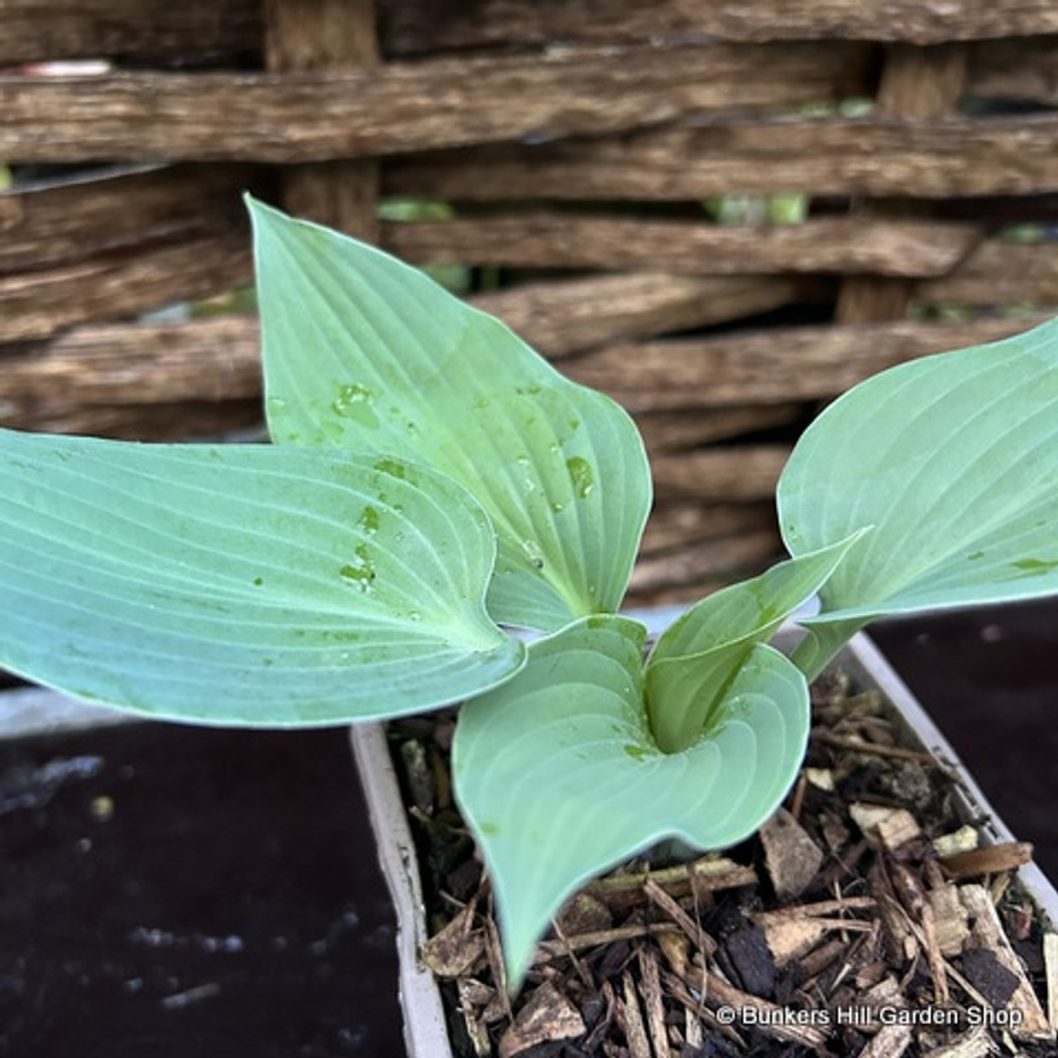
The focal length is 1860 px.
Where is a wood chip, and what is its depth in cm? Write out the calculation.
Pixel: (1008, 959)
Opposite edges: (967, 885), (1041, 1038)
Apparent size = √((1041 - 967)² + (1038 - 885)²) = 170 px
Actual size ≈ 3.6 cm
Depth = focal length × actual size / apparent size = 1860 × 3.6 / 170 = 39.4 cm
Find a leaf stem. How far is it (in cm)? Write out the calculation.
Pixel: (823, 647)
Opposite edges: (798, 667), (866, 622)
Apparent size = √((866 - 798)² + (667 - 622)²) = 82 px
Actual size ≈ 1.7 cm
Depth = focal length × actual size / apparent size = 1860 × 1.7 / 82 = 38.6 cm
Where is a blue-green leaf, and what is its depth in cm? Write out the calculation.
Pixel: (454, 413)
Opposite edges: (251, 210), (628, 564)
Apparent size = √((628 - 251)² + (564 - 210)²) = 517 px
Actual size ≈ 11.2 cm
Depth = focal length × actual size / apparent size = 1860 × 11.2 / 517 = 40.3 cm
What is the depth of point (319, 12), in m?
0.503
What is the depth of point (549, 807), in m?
0.309
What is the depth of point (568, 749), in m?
0.333
